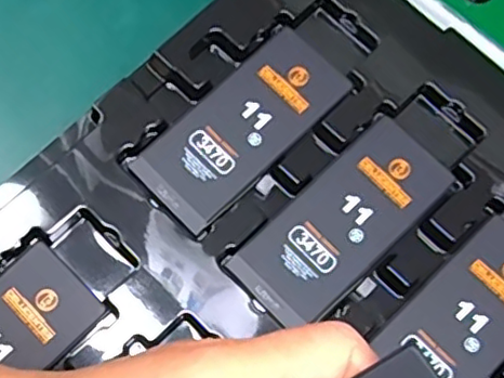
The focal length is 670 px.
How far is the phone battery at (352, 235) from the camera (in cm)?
28.1
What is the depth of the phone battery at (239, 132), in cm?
29.1
